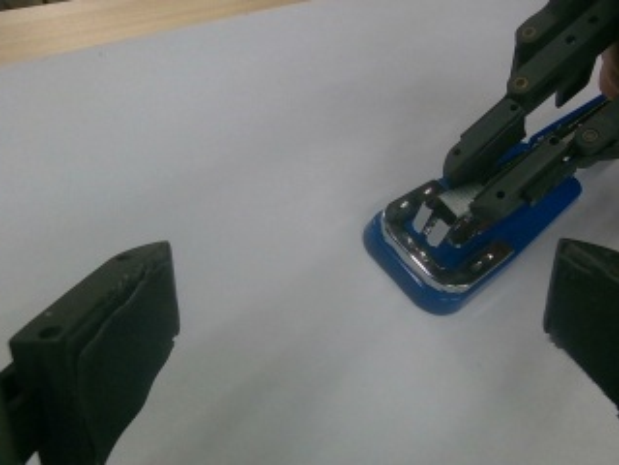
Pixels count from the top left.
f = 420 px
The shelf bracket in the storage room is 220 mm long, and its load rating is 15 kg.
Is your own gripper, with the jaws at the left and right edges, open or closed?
Your gripper is open.
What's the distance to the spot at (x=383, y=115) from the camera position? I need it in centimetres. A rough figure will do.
Around 27 cm
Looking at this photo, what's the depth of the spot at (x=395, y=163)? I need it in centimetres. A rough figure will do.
Around 24 cm
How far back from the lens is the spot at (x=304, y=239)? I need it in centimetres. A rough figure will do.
Around 20 cm
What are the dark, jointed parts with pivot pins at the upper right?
Another gripper's fingers
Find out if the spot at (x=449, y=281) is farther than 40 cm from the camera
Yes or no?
No
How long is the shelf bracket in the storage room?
The shelf bracket is 220 mm long.
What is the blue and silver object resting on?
The blue and silver object is on a flat white surface.
